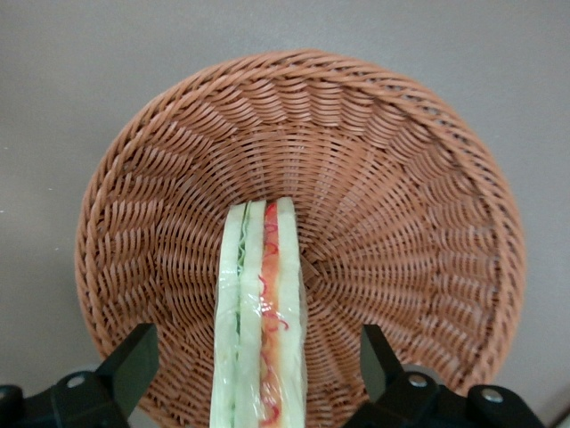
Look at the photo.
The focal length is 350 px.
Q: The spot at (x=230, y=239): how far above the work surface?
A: 4.9cm.
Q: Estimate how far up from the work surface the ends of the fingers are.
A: 11.9cm.
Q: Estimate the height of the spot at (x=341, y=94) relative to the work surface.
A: 4.3cm.
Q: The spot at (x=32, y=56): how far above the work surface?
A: 0.0cm.
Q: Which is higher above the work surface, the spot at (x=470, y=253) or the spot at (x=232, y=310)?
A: The spot at (x=232, y=310).
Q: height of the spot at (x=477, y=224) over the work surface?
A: 4.8cm.
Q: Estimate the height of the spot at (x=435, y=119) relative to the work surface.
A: 5.9cm.
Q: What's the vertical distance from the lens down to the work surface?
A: 26.7cm.
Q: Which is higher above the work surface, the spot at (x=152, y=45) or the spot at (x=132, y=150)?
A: The spot at (x=132, y=150).
